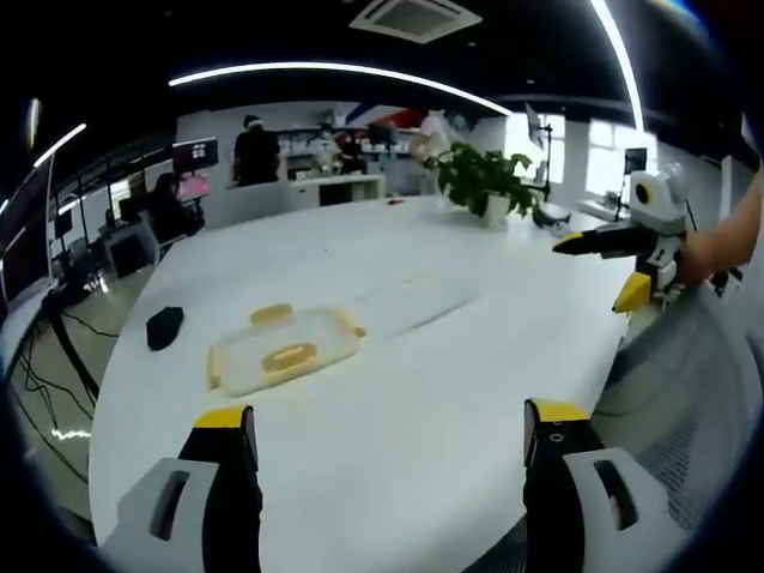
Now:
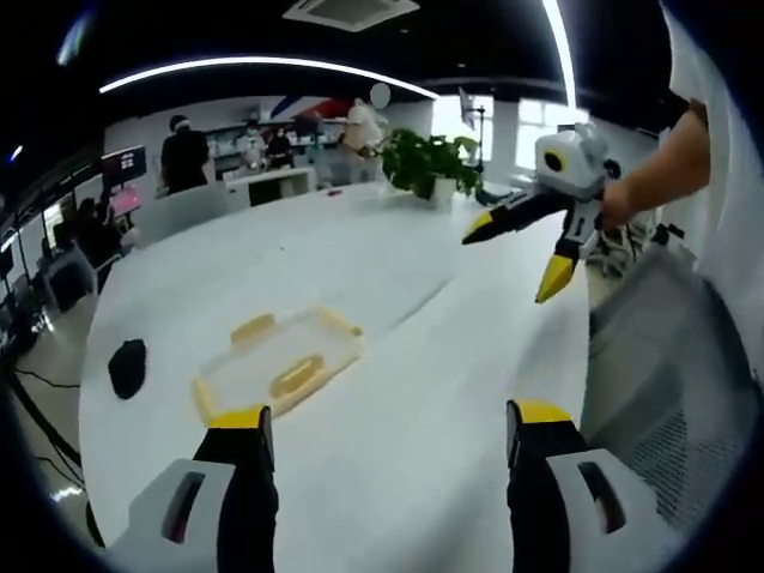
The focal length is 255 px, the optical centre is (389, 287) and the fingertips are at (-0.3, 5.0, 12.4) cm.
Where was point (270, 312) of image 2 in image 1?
[288, 303]
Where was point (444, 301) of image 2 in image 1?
[462, 317]
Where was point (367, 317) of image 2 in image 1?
[379, 320]
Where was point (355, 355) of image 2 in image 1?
[352, 352]
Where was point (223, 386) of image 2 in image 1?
[235, 355]
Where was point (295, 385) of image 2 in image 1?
[285, 364]
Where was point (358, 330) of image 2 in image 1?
[361, 331]
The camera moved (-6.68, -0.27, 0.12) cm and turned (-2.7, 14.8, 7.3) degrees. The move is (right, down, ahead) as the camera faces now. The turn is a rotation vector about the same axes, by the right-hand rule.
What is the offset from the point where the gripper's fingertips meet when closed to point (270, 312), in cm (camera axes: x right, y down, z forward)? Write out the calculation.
In image 1: (288, 303)
Lens distortion: too large to triangulate
Estimated depth ≈ 32.6 cm
Right of the camera ≈ -16.7 cm
Down from the camera ≈ 3.4 cm
From the fingertips = (right, down, depth) - fingertips = (-16.7, 3.4, 32.6) - (-0.3, 5.0, 12.4) = (-16.4, -1.6, 20.2) cm
If I closed now, would that point be between the fingertips? no
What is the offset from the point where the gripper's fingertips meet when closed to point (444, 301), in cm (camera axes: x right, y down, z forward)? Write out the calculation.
In image 1: (462, 317)
Lens distortion: small
Without the rotation = (462, 317) rotated by (2.7, -14.8, -7.3) degrees = (397, 299)
Parallax in x = 397 - 444 = -47 px
Pixels from centre = 397 - 389 = 8 px
Depth = (focal length × move right - pixels from centre × move ahead) / parallax = (255 × (-6.68) - 8 × 0.12) / (-47) = (-1703.4 - 0.96) / (-47) = -1704.36 / (-47) = 36.3 cm
Right of the camera = (x - centre x) × depth / focal length = (444 - 389) × 36.3 / 255 = 7.8 cm
Down from the camera = (y - centre y) × depth / focal length = (301 - 287) × 36.3 / 255 = 2.0 cm
From the fingertips = (right, down, depth) - fingertips = (7.8, 2.0, 36.3) - (-0.3, 5.0, 12.4) = (8.1, -3.0, 23.9) cm
If I closed now, would that point be between the fingertips? no
